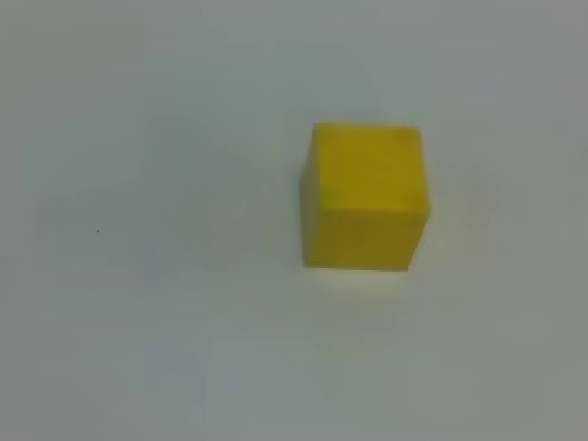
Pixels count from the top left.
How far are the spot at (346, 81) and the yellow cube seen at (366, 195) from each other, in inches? around 4.3 inches
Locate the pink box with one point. not visible
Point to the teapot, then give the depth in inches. teapot not visible
